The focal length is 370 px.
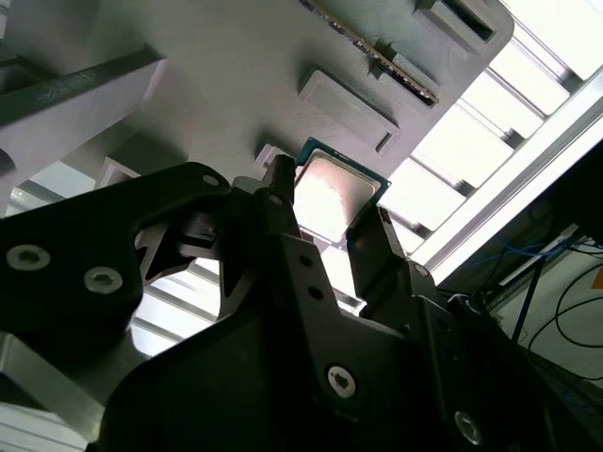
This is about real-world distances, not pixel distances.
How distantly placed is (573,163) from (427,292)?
18.5 centimetres

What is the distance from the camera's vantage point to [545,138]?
221mm

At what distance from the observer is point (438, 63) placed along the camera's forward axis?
0.636 ft

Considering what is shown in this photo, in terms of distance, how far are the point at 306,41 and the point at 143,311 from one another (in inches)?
9.55

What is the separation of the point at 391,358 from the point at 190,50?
0.599ft

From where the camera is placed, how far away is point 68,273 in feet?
0.210

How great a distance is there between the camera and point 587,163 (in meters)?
1.017

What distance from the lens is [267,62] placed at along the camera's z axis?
7.72 inches

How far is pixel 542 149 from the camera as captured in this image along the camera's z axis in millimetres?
225

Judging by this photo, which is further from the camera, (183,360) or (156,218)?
(156,218)

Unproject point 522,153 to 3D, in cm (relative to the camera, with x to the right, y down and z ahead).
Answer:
(13.6, -4.3, 22.7)

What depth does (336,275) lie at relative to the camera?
28.0cm

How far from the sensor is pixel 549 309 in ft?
4.090

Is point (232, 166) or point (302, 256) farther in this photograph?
point (232, 166)

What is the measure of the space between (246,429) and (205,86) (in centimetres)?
18.7

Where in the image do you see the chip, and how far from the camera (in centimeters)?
(334, 193), 14.9 centimeters

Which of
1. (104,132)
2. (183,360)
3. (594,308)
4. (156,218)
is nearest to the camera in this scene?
(183,360)

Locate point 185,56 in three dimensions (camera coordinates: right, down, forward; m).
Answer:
(-0.061, -0.088, 0.196)
